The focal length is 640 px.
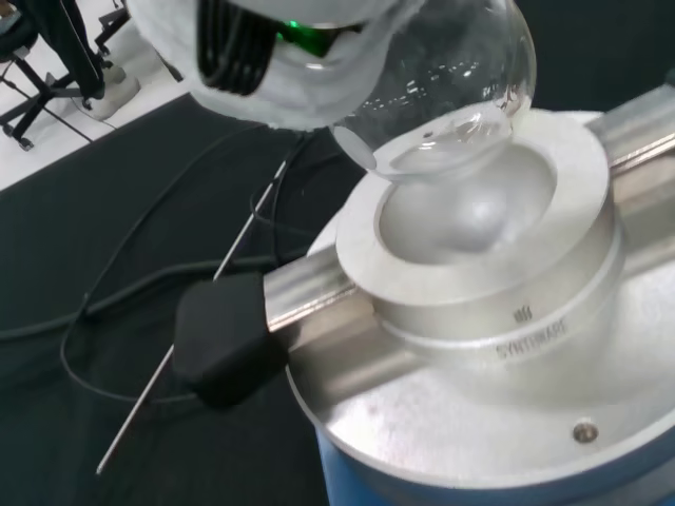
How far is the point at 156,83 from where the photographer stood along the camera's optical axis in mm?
2802

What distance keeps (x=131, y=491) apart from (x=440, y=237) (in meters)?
0.222

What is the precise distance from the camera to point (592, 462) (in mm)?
141

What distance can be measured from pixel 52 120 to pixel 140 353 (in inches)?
117.60

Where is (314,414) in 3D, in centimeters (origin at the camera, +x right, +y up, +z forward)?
(-0.7, -4.6, 18.3)

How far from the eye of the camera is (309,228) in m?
0.406

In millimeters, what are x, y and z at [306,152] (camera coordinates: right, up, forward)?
(-25, 75, 472)

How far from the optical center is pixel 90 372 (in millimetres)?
399

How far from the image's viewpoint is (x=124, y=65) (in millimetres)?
3135

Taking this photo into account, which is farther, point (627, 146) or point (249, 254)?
point (249, 254)

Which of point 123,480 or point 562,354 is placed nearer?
point 562,354

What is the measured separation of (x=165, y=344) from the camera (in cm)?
38.9

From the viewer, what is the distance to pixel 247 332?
183 millimetres

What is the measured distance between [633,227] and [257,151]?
36.8 cm

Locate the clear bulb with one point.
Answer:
[449,90]

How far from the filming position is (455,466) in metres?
0.153

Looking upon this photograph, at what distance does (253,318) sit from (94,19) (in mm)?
3786

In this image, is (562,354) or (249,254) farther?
(249,254)
